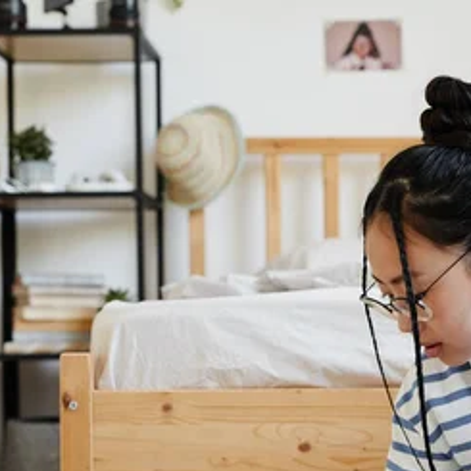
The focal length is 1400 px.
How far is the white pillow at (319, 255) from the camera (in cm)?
294.7
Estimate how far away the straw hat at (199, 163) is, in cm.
333.8
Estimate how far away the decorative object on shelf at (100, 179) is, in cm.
323.2
